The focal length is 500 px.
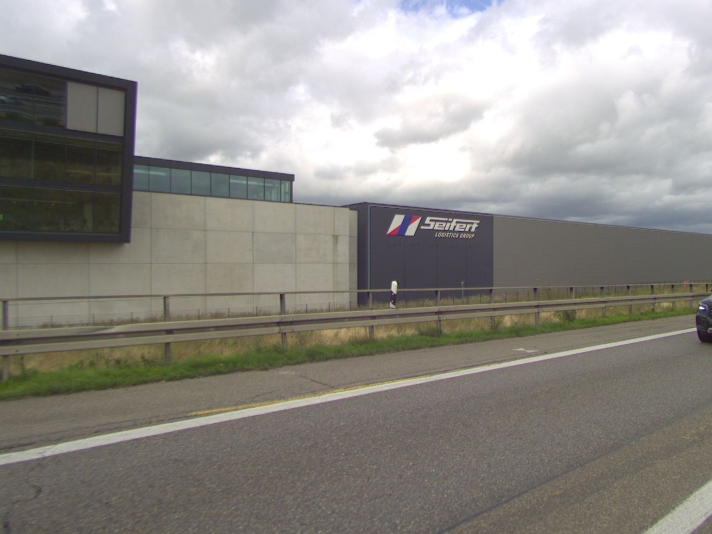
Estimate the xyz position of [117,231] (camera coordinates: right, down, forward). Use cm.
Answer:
(-2529, -363, 5487)

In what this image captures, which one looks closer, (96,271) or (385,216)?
(96,271)

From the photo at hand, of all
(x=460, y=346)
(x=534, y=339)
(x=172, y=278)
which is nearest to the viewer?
(x=460, y=346)

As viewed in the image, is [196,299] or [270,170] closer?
[196,299]

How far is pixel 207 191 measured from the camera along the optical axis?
63103 millimetres

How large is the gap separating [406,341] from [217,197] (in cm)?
5786

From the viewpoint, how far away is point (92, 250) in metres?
56.4

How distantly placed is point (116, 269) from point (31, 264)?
7.71m

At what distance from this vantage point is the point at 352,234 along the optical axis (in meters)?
78.2

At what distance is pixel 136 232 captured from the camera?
58842 millimetres

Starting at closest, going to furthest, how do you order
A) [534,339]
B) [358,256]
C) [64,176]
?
[534,339], [64,176], [358,256]

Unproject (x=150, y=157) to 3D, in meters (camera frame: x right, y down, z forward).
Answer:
(-25.91, -13.31, 64.87)

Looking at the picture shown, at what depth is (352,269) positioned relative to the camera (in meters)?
78.3

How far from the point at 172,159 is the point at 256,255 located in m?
16.1

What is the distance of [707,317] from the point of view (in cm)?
1037

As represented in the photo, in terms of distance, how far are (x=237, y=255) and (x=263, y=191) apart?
29.3ft

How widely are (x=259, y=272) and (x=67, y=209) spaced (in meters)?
30.7

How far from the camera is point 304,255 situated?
70.9m

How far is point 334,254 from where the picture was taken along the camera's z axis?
7367 centimetres

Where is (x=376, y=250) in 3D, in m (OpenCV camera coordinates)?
(3.28, -2.51, 77.92)

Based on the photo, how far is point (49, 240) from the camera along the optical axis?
54283mm

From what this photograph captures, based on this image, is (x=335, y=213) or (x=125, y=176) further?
(x=335, y=213)

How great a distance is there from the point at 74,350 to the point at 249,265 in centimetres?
5978
